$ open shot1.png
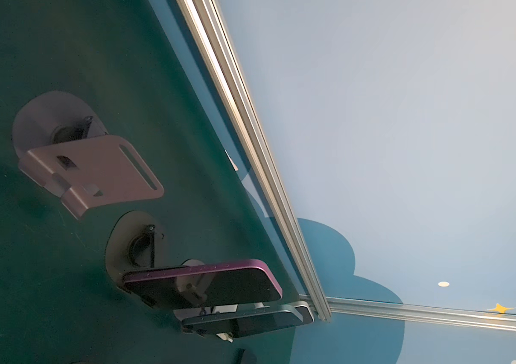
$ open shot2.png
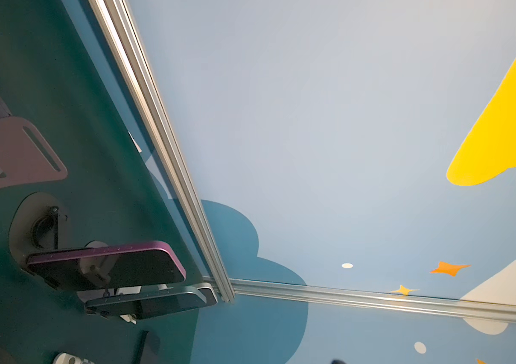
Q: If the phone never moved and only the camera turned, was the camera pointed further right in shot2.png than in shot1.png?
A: yes
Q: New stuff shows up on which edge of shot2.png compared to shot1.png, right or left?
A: right
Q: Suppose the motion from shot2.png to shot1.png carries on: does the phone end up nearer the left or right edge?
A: right
